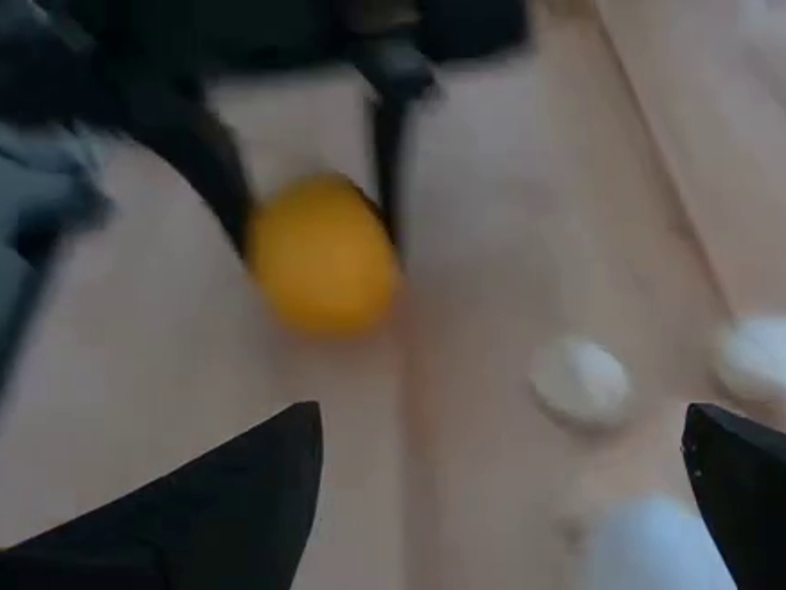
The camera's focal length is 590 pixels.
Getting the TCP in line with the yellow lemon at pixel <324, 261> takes 6.0 cm left and 0.1 cm up.
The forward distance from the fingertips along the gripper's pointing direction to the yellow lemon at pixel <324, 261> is 11.9 cm.
